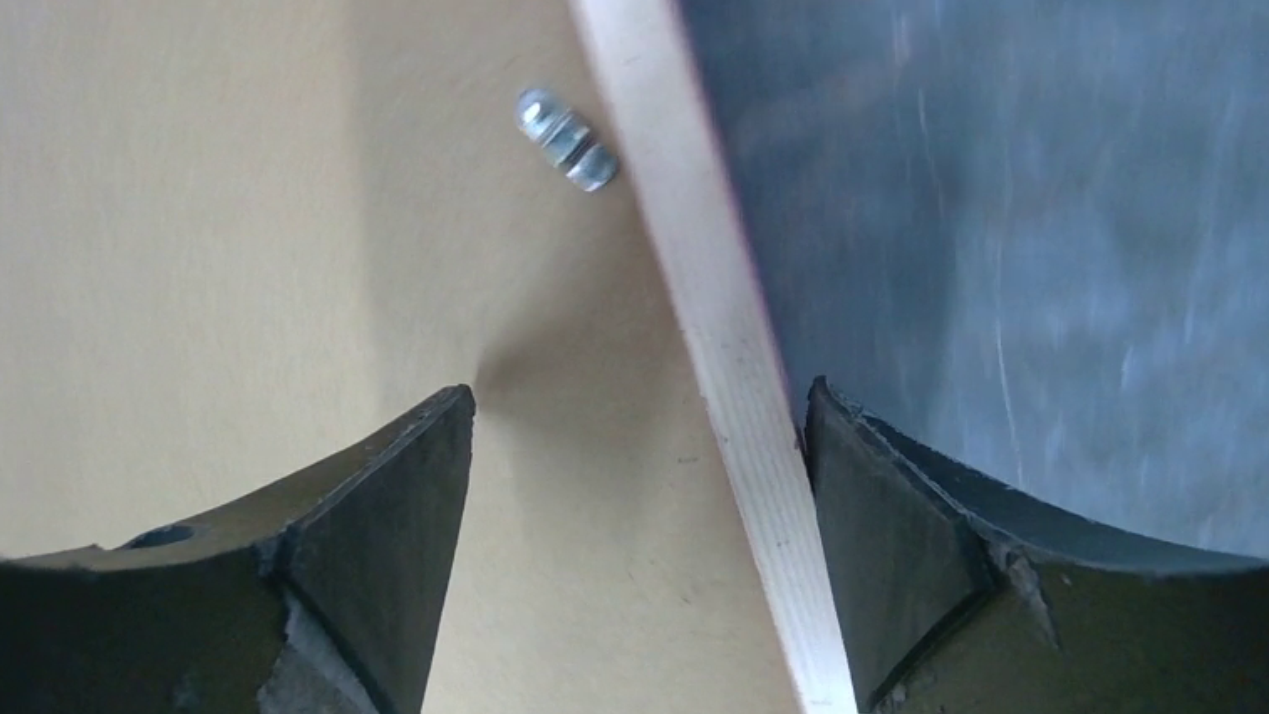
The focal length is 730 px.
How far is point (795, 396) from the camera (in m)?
0.16
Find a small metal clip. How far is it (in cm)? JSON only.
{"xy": [555, 128], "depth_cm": 15.5}
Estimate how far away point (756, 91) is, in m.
0.15
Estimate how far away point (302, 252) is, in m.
0.17
